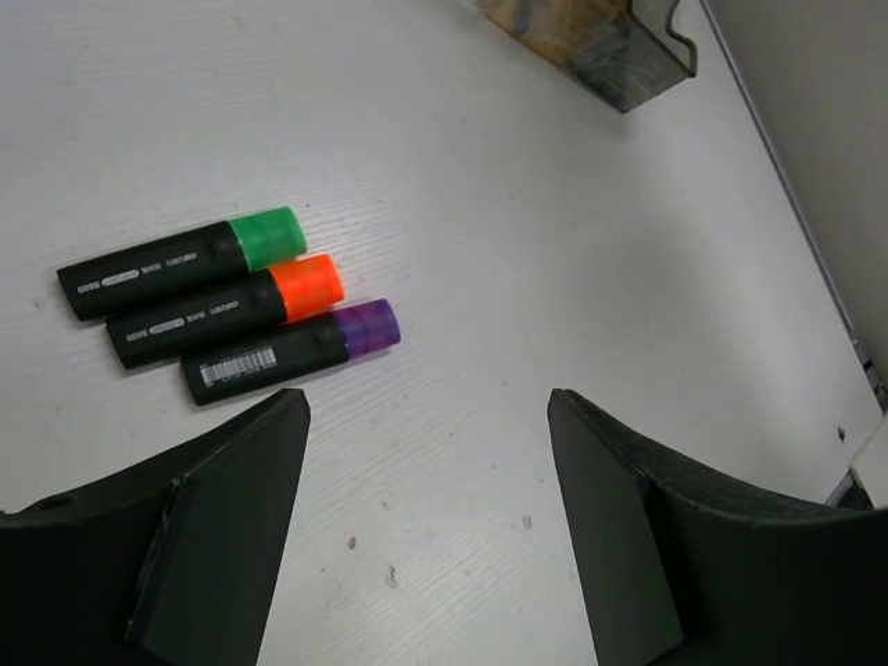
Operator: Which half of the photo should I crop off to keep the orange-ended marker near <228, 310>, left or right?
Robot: right
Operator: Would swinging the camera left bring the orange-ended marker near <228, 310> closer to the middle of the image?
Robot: yes
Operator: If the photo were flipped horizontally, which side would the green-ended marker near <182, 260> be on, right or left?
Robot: right
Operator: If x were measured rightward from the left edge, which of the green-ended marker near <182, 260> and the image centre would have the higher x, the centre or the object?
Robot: the centre
